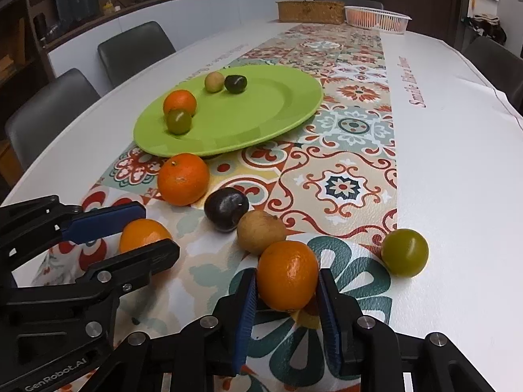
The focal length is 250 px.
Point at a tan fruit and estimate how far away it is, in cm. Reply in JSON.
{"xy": [259, 229], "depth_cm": 13.3}
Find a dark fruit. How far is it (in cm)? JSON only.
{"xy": [224, 207], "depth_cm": 14.8}
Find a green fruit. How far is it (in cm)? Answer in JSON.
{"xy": [403, 251], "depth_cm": 12.0}
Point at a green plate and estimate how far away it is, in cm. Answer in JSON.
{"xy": [279, 97], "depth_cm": 26.6}
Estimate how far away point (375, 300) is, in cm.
12.5
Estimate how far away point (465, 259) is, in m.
0.134
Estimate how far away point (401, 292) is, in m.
0.126
